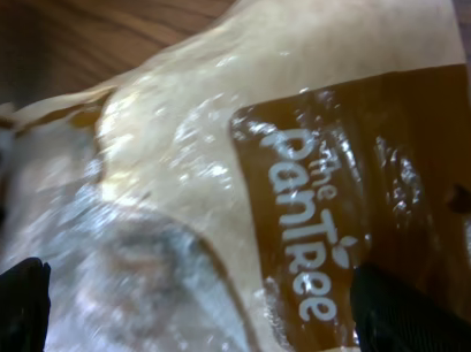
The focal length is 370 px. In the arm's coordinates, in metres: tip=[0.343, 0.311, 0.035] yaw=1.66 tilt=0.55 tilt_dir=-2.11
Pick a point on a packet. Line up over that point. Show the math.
Packet: at (263, 163)
Spot straight below the gripper: (238, 252)
Offset right in the picture ≈ 0.005 m
Offset up in the picture ≈ 0.027 m
Picture right, in the arm's axes = (cos(yaw), sin(yaw)) = (cos(1.66), sin(1.66)) = (-0.089, 0.996)
Picture up, in the arm's axes = (-sin(yaw), cos(yaw)) = (-0.996, -0.089)
Move = offset right · picture right + offset up · picture up = 0.005 · (-0.089, 0.996) + 0.027 · (-0.996, -0.089) = (-0.027, 0.003) m
New position = tip + move = (0.343, 0.311) + (-0.027, 0.003) = (0.316, 0.314) m
Length of the move = √((-0.027)² + 0.003²) = 0.027 m
Already lined up (within 0.02 m)? 0.027 ≥ 0.02, so no
